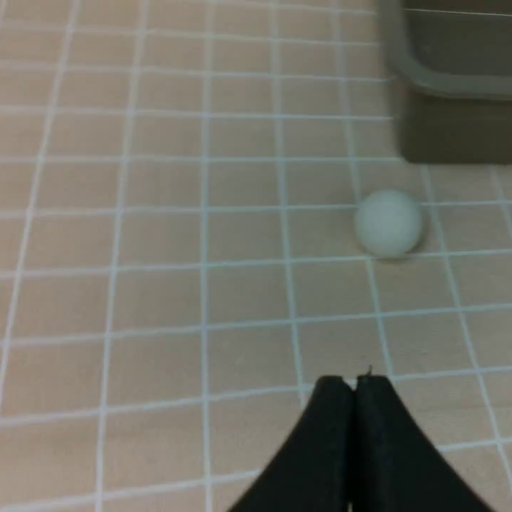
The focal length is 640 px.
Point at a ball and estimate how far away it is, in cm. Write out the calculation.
Location: (388, 223)
Endpoints: (353, 226), (424, 222)
Size in pixels = sqrt((424 - 353)**2 + (226 - 222)**2) = 71 px
Real size ~ 4.1 cm
Distance from the camera = focal length * real size / size in pixels = 640 * 4.1 / 71 = 37.0 cm
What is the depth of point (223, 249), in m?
0.368
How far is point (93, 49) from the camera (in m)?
0.441
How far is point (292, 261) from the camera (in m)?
0.370
